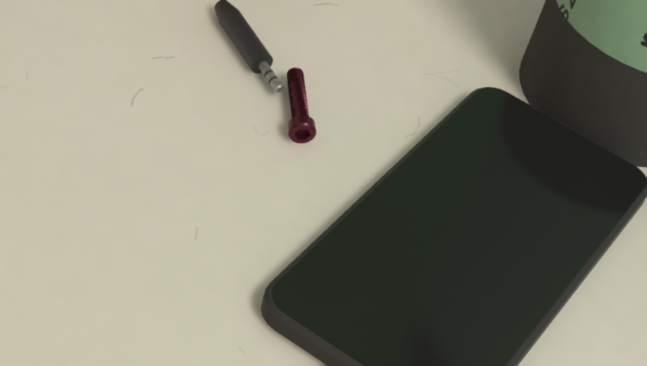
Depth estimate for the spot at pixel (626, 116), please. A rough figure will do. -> 50 centimeters
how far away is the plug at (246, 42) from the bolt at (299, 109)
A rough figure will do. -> 4 centimeters
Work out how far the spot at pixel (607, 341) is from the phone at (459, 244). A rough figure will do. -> 5 centimeters
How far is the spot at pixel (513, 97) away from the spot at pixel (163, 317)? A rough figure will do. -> 17 centimeters
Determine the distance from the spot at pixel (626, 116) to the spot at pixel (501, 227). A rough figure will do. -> 7 centimeters
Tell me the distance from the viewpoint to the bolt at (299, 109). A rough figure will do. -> 48 centimeters
